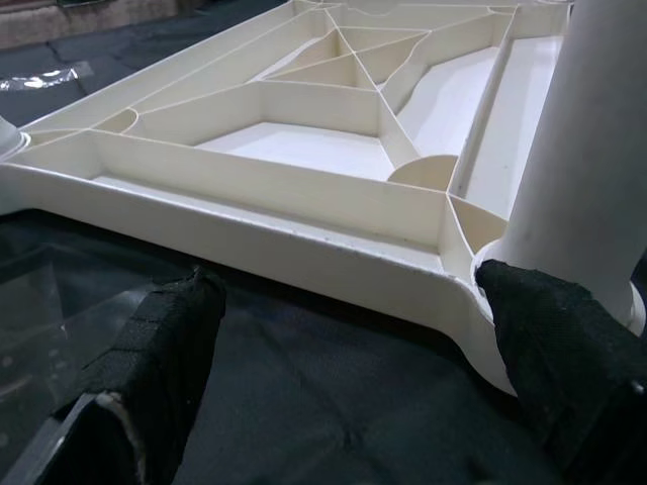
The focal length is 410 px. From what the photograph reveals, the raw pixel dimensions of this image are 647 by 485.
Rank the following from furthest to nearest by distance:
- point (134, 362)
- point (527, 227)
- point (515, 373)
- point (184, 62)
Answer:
point (184, 62), point (527, 227), point (515, 373), point (134, 362)

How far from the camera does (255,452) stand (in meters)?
0.14

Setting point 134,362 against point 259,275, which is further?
point 259,275

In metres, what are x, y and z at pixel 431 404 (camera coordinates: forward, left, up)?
(0.148, -0.038, -0.057)

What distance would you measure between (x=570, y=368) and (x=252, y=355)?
129mm

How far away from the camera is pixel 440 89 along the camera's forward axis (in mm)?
327

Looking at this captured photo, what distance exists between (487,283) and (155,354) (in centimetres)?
7.3

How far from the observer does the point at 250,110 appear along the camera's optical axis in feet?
1.00

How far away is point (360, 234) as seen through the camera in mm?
208

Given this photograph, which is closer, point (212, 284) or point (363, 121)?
point (212, 284)

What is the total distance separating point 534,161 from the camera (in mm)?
113

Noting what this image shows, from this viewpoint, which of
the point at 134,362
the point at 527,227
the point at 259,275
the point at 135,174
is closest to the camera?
the point at 134,362

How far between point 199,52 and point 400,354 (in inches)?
12.39

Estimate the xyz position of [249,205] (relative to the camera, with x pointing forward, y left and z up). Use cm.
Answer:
(23.4, 4.4, 2.2)

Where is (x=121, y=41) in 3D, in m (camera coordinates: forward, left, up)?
(0.558, 0.279, 0.277)

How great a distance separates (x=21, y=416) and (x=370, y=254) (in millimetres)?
148

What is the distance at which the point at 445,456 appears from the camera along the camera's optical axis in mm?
134

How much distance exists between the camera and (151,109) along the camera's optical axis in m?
0.30

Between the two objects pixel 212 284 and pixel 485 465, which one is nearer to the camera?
pixel 212 284

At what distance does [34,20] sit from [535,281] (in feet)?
3.57

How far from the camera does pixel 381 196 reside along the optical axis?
0.19 meters

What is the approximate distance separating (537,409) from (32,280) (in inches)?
9.46

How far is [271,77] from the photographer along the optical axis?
30.3 cm
